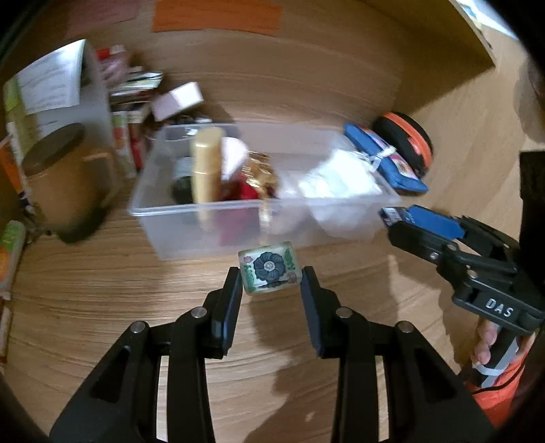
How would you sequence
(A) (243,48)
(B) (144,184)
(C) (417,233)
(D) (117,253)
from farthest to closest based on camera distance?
1. (A) (243,48)
2. (D) (117,253)
3. (B) (144,184)
4. (C) (417,233)

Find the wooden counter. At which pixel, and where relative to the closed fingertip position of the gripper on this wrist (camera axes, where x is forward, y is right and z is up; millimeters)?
(102, 289), offset (13, -164, -31)

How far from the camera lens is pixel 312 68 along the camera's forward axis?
30.5cm

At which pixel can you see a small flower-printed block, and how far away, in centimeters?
[269, 271], 11.7 centimeters

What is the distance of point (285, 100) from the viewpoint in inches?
13.60

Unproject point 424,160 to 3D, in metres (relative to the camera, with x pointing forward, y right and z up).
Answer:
(0.307, 0.284, 0.114)

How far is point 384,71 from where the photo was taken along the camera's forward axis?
320 mm

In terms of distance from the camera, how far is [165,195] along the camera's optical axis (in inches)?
8.48

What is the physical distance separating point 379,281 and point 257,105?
1.125ft

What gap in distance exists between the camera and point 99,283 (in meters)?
0.147

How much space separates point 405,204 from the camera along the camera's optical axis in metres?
0.342

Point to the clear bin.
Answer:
[211,221]

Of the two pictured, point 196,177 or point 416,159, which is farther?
point 416,159

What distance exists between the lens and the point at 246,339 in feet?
0.494

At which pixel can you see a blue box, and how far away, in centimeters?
[422, 219], 15.1 centimeters

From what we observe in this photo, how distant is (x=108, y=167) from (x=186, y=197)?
0.094 meters

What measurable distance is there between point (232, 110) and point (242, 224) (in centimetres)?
26.4

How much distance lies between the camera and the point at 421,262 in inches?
9.61

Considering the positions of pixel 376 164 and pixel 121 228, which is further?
pixel 376 164

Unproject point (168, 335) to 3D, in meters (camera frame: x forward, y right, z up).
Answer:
(0.067, -0.042, -0.046)

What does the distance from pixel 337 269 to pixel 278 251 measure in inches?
4.70
